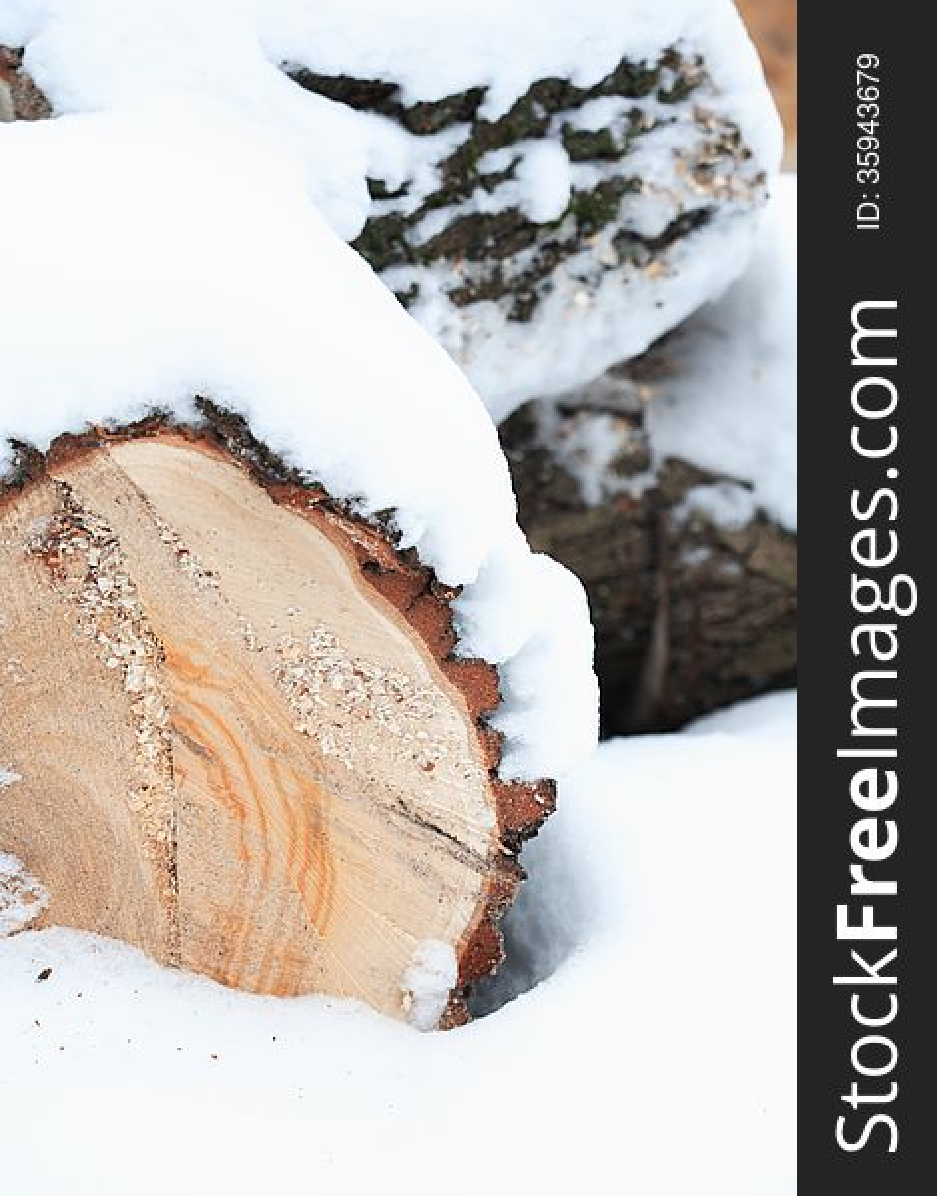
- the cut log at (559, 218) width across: 0.30m.
